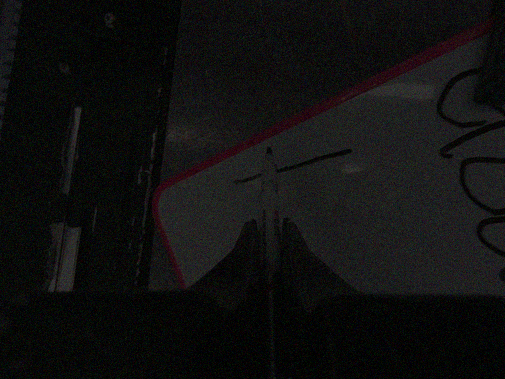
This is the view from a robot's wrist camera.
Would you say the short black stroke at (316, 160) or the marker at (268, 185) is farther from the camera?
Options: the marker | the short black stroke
the short black stroke

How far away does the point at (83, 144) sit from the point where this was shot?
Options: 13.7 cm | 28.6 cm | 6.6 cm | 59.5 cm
28.6 cm

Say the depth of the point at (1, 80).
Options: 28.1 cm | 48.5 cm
28.1 cm

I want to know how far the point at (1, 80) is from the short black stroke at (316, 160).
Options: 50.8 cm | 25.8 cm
25.8 cm

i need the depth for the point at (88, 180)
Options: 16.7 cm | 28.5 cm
28.5 cm

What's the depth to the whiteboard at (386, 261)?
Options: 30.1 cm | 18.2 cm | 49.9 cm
18.2 cm

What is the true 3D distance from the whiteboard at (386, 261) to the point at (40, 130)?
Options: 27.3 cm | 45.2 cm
27.3 cm

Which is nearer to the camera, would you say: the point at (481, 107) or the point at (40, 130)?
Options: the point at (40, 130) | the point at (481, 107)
the point at (481, 107)

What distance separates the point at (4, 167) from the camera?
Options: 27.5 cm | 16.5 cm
27.5 cm

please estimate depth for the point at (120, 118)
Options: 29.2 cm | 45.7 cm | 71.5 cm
29.2 cm

